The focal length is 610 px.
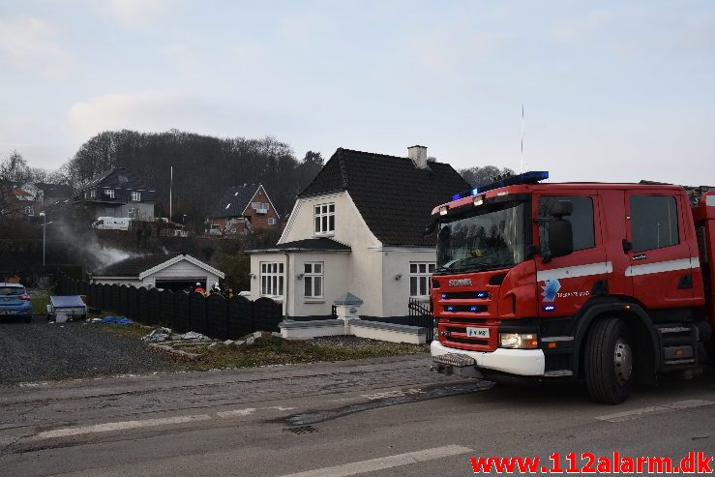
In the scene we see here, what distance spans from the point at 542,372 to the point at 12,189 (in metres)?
74.1

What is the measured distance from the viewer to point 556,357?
7.76m

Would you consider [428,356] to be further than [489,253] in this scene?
Yes

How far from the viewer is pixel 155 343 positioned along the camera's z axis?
17.8m

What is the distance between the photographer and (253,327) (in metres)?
19.6

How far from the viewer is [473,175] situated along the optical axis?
2864 inches

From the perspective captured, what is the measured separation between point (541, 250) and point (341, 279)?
63.9ft

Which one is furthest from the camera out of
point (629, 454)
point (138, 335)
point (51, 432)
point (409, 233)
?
point (409, 233)

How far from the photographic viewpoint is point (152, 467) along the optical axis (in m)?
5.70

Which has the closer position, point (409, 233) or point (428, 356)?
point (428, 356)

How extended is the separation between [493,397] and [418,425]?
225cm

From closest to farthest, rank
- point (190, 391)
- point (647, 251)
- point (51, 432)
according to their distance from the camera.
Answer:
point (51, 432)
point (647, 251)
point (190, 391)

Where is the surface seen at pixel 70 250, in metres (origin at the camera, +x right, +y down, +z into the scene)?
(-27.17, 1.10, 57.84)

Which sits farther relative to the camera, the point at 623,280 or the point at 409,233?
the point at 409,233

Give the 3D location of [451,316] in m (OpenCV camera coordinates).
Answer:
(1.36, 1.14, 8.87)

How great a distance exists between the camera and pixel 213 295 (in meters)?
21.9

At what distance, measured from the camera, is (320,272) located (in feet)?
87.0

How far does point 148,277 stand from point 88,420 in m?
28.1

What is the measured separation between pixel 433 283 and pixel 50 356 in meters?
11.1

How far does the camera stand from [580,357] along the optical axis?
26.5ft

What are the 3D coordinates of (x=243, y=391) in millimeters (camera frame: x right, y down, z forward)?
(-1876, 2512, 10055)

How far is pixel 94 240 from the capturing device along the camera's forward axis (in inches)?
2416

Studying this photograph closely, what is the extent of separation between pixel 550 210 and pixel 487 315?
1595 millimetres
